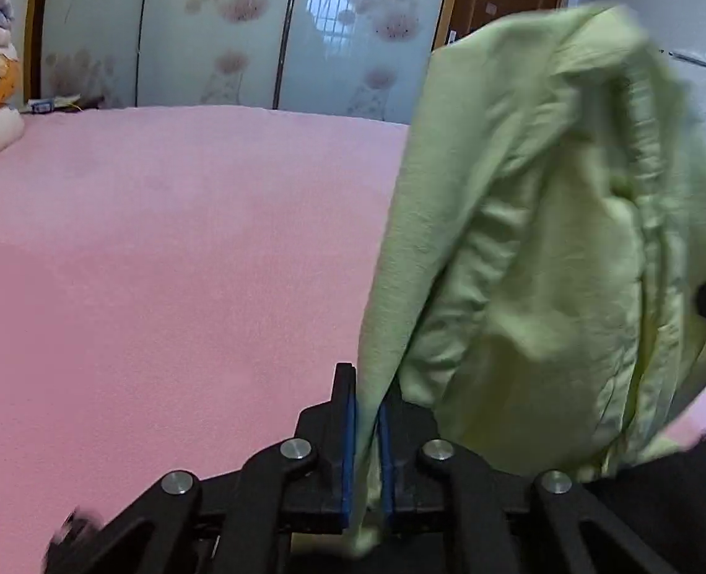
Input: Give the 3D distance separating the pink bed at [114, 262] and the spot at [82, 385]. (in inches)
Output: Roughly 6.6 in in a straight line.
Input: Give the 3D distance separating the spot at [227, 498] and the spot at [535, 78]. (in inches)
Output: Roughly 5.3 in in a straight line.
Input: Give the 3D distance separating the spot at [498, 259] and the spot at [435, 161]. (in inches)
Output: Roughly 1.4 in in a straight line.
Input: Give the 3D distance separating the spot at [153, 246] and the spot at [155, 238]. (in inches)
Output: Roughly 0.8 in in a straight line.
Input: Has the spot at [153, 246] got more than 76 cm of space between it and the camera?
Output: No.
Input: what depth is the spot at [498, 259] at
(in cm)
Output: About 10.7 cm.
